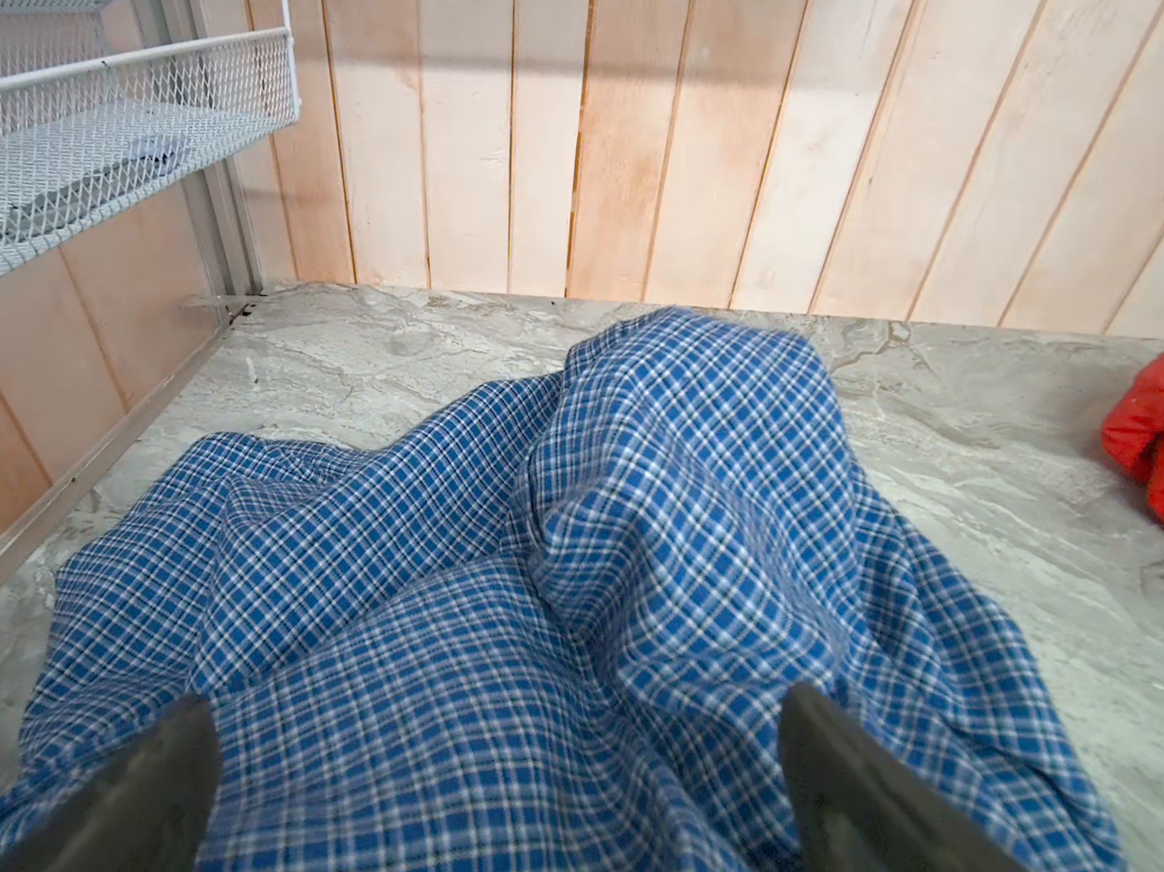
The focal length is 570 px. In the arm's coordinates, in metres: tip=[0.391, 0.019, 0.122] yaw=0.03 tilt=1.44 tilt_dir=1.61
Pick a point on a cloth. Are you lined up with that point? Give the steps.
Cloth: at (492, 628)
Going straight down, the gripper lands at: (492, 833)
Offset right in the image: about 0.000 m
Offset up in the image: about 0.054 m
Image right, in the arm's axes = (cos(yaw), sin(yaw)) = (cos(0.03), sin(0.03)) = (1.000, 0.030)
Image up, in the arm's axes = (-sin(yaw), cos(yaw)) = (-0.030, 1.000)
Move = offset right * image right + offset up * image up = 0.000 * (1.000, 0.030) + 0.054 * (-0.030, 1.000) = (-0.002, 0.054) m
Goal = tip + move = (0.391, 0.019) + (-0.002, 0.054) = (0.389, 0.073) m
Distance to move = sqrt((-0.002)^2 + 0.054^2) = 0.054 m
Lined up (within 0.02 m)? 0.054 >= 0.02, so no
